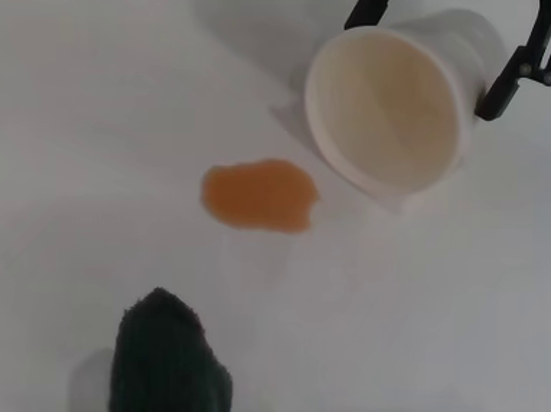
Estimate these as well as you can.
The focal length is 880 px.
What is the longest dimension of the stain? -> Tip to tip, the stain measures about 4.7 cm.
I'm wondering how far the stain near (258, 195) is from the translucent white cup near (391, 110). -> The direct distance between the translucent white cup and the stain works out to 7.2 cm.
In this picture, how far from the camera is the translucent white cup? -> The distance between the lens and the translucent white cup is 38.0 cm.
